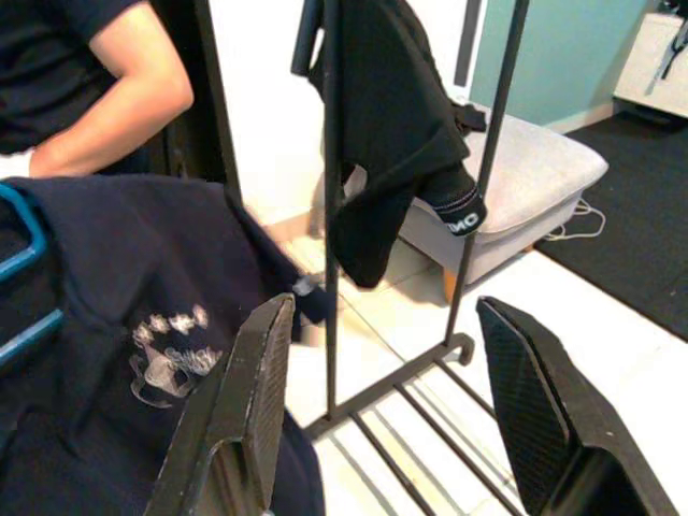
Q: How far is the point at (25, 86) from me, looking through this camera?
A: 53.5 centimeters.
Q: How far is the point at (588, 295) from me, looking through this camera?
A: 101.5 centimeters.
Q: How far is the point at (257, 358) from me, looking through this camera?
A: 8.1 centimeters.
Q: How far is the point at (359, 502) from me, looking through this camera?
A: 73.4 centimeters.
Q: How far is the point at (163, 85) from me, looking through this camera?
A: 54.4 centimeters.
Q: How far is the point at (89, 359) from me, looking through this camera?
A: 22.8 centimeters.
